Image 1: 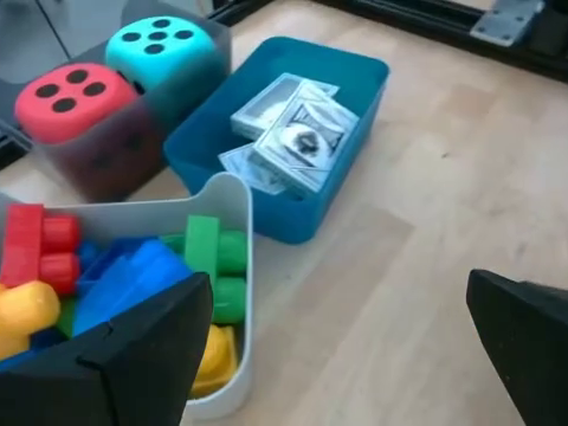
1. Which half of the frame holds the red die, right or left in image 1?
left
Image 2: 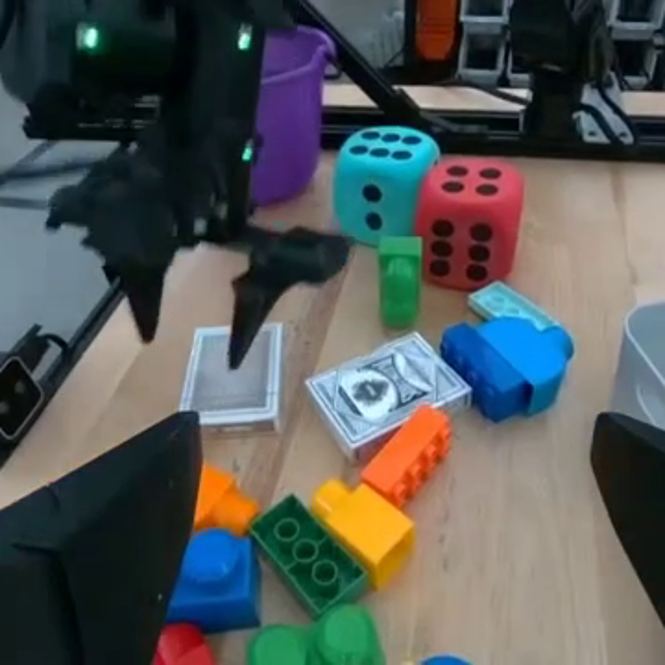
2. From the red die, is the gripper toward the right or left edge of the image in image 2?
left
